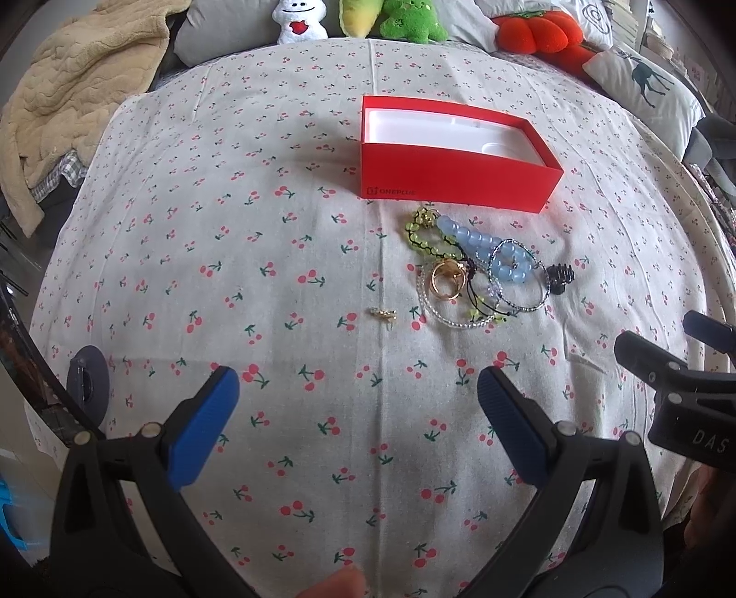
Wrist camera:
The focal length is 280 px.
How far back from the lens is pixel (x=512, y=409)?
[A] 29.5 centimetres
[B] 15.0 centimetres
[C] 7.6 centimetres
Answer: C
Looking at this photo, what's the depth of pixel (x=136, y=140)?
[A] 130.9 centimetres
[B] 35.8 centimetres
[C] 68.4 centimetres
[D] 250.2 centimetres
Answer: B
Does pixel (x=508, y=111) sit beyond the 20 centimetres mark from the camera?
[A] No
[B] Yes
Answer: B
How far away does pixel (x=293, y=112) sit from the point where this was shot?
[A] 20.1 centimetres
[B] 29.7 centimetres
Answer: B
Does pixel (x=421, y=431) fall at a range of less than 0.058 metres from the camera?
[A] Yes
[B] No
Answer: B
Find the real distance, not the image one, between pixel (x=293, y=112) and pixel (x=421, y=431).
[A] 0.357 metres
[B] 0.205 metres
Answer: A
